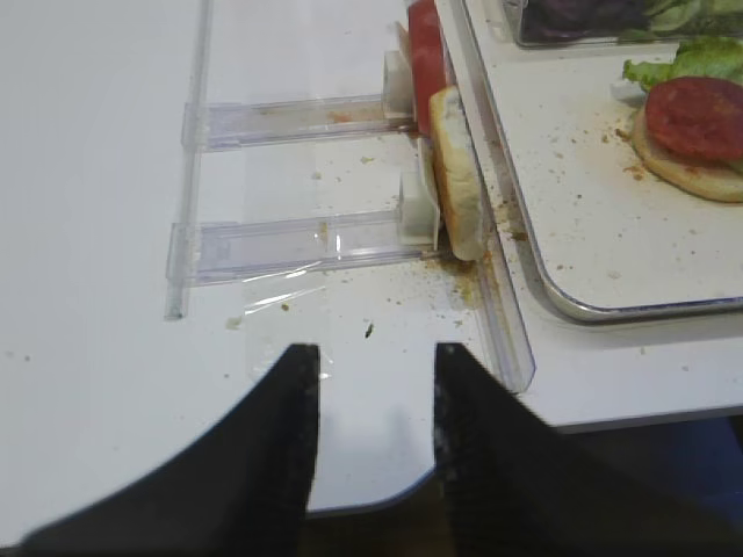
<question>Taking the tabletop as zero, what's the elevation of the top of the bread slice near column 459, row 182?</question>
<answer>0.085m.</answer>
